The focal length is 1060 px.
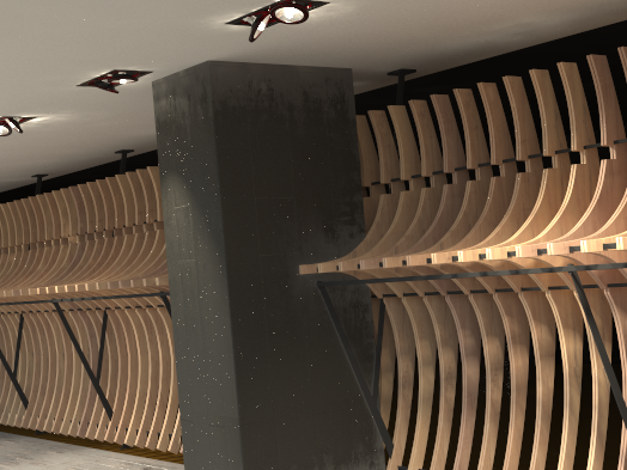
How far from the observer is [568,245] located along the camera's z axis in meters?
5.12

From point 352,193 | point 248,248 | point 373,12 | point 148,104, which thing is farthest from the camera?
point 148,104

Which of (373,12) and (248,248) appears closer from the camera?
(373,12)

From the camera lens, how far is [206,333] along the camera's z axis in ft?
20.6

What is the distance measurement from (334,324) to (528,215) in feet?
4.43

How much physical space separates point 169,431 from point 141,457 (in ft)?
1.40

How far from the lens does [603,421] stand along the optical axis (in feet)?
19.0

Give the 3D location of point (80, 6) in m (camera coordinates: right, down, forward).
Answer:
(-1.03, -1.01, 4.68)

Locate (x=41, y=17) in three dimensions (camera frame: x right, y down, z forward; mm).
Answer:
(-1241, -994, 4790)

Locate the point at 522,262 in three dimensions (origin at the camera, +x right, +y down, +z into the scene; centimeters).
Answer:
(110, 15, 576)

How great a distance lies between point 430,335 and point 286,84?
183 cm

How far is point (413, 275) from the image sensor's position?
653 centimetres

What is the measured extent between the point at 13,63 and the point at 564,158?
10.1 ft

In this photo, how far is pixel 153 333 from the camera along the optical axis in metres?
9.32

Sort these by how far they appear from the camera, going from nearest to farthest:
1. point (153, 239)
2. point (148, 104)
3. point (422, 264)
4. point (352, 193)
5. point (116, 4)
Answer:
point (116, 4)
point (422, 264)
point (352, 193)
point (148, 104)
point (153, 239)

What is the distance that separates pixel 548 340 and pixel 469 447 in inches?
33.5

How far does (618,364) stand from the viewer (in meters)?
13.7

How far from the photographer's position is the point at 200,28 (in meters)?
5.33

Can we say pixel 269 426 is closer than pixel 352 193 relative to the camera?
Yes

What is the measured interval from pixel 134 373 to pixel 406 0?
5392 millimetres

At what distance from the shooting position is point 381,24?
18.6ft

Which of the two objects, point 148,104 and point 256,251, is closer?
point 256,251

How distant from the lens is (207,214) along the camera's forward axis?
6218 millimetres
